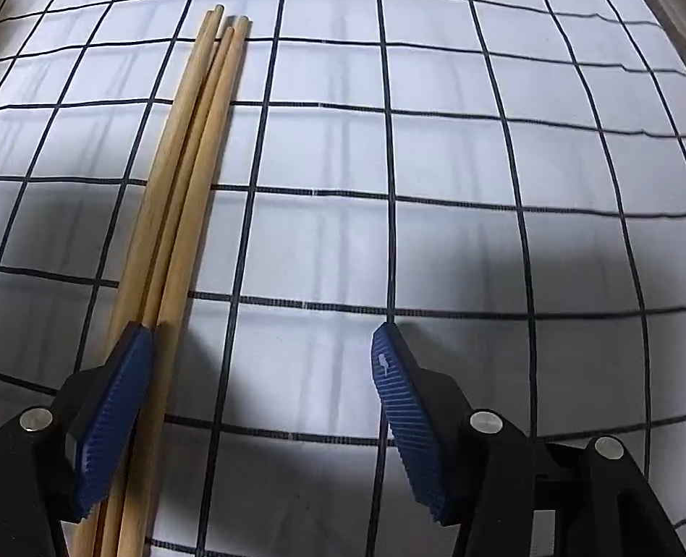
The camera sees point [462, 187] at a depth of six inches.
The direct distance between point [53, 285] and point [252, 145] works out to three inches.
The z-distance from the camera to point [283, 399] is five inches.
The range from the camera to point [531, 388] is five inches.
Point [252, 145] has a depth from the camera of six inches.
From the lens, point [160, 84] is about six inches away.
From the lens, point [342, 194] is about six inches away.
